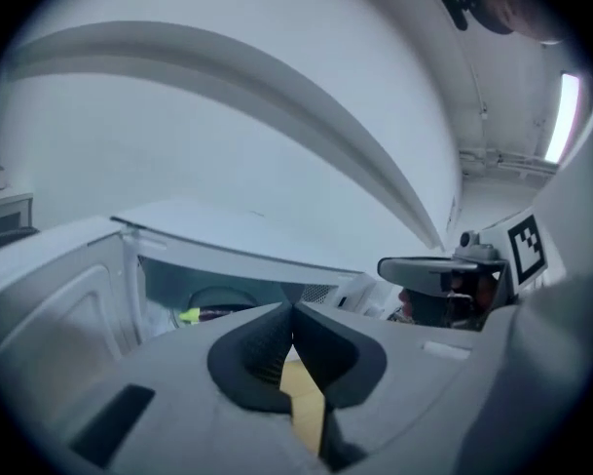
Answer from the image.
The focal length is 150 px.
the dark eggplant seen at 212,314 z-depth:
0.239m
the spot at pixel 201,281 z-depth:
0.352m
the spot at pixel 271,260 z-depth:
0.169m
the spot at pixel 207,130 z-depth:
0.405m
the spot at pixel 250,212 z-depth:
0.577m
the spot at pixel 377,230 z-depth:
0.998m
